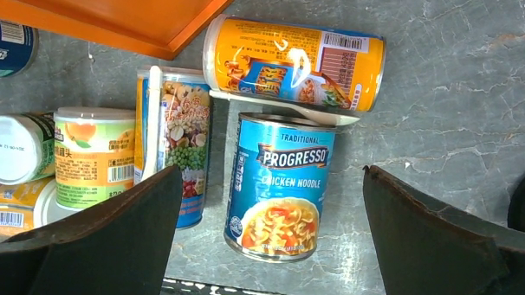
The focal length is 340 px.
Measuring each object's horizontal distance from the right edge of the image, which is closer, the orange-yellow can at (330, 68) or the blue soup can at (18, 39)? the orange-yellow can
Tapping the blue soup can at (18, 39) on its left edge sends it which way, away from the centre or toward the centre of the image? toward the centre
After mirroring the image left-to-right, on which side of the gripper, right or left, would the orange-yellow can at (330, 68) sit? left
